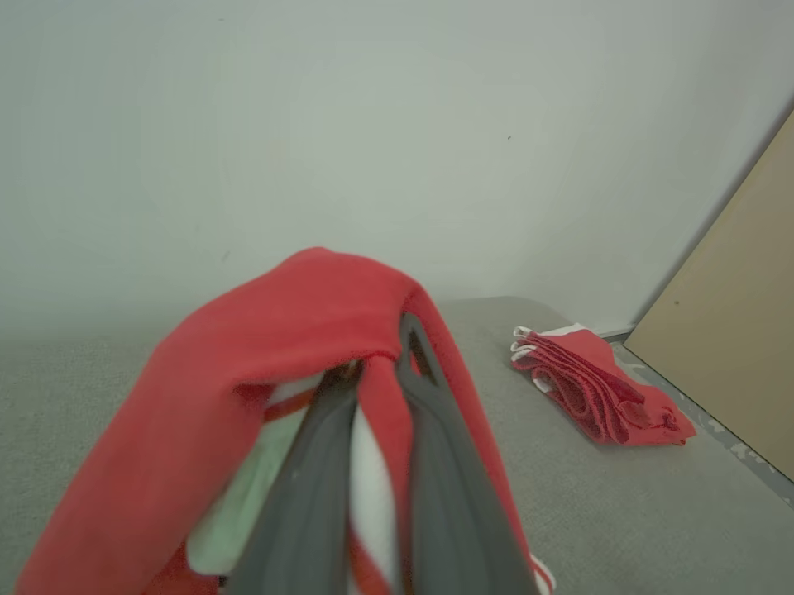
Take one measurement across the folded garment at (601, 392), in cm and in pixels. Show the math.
Physical span: about 17.1 cm
Opposite edges: (529, 329), (660, 444)
Apparent span = sqrt((660 - 529)^2 + (444 - 329)^2) = 174 px
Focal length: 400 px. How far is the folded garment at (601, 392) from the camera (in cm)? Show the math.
Distance = focal length * physical span / apparent span = 400 * 17.1 / 174 = 39.3 cm
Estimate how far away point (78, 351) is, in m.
0.31
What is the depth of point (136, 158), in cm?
38.4
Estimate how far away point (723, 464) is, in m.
0.43
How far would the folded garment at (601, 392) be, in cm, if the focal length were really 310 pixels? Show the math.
Distance = focal length * physical span / apparent span = 310 * 17.1 / 174 = 30.5 cm
